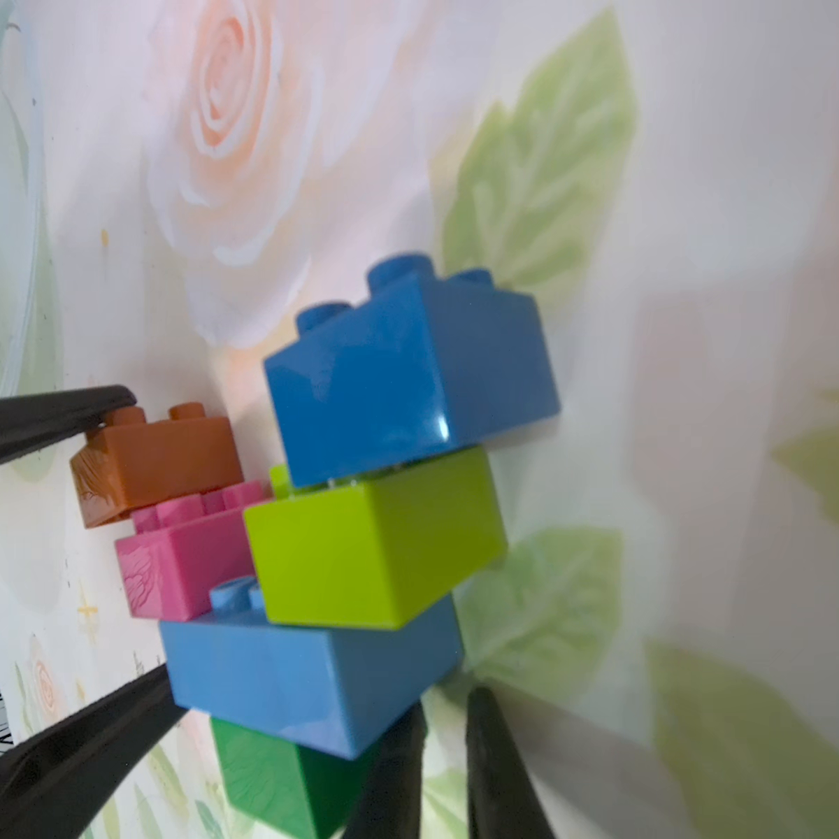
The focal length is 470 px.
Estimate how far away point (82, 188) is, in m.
0.181
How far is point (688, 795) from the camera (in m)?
0.077
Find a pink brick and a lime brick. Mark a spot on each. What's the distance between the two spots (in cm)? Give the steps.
Pink brick: at (187, 549), depth ≈ 11.2 cm
Lime brick: at (365, 549), depth ≈ 7.5 cm
Gap in the image plane ≈ 4.9 cm
Depth gap = 11.2 - 7.5 = 3.7 cm
Straight-line distance = sqrt(gap in the image plane^2 + depth gap^2) = sqrt(4.9^2 + 3.7^2) = 6.1 cm
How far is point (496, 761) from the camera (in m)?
0.072
